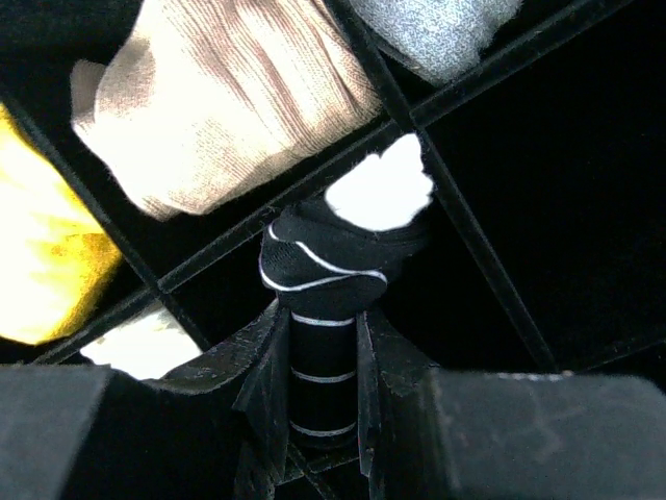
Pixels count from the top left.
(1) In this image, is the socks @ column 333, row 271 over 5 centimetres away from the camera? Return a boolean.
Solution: True
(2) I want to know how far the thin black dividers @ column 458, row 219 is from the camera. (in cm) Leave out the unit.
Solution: 10
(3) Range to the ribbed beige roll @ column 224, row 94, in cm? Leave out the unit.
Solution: 10
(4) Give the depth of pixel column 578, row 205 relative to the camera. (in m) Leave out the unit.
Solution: 0.14
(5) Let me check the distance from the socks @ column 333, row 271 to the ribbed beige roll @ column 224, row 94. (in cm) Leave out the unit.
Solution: 5
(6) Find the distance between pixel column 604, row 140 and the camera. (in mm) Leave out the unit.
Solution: 127
